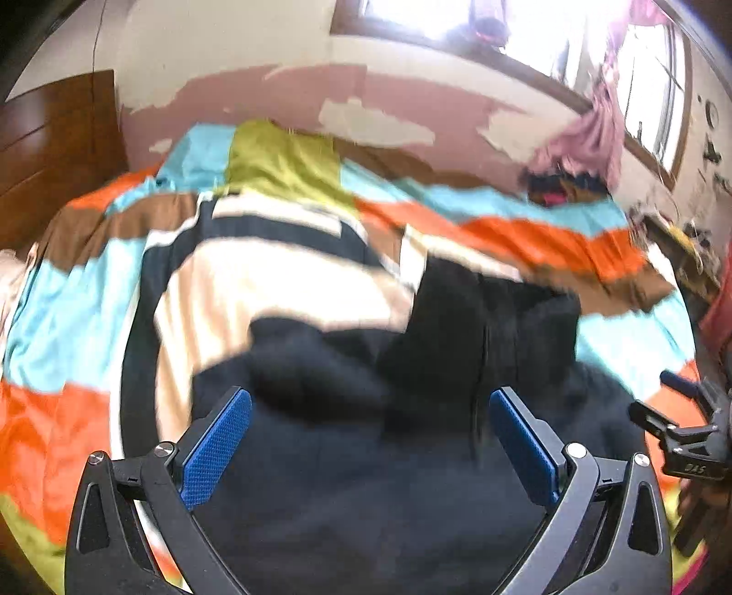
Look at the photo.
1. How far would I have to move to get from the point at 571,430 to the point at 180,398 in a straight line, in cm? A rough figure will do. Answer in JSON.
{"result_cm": 36}
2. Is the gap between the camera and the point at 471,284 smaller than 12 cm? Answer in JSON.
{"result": false}
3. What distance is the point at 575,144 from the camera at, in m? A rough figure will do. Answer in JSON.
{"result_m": 0.67}
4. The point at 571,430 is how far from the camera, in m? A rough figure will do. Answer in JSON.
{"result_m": 0.20}
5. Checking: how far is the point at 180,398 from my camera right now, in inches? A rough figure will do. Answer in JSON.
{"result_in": 8}
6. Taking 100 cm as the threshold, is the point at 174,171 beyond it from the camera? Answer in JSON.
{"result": false}
